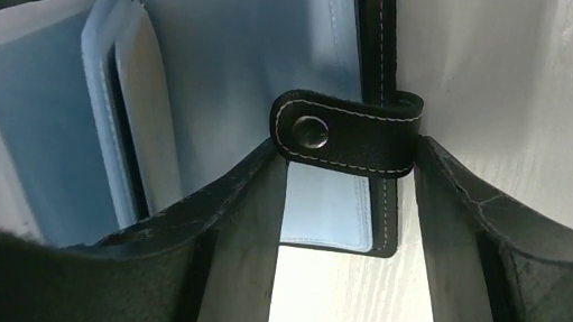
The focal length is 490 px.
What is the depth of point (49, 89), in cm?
11.4
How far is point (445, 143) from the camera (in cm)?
14.8
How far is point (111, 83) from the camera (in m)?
0.125
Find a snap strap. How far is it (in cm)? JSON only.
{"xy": [345, 134], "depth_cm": 12.6}
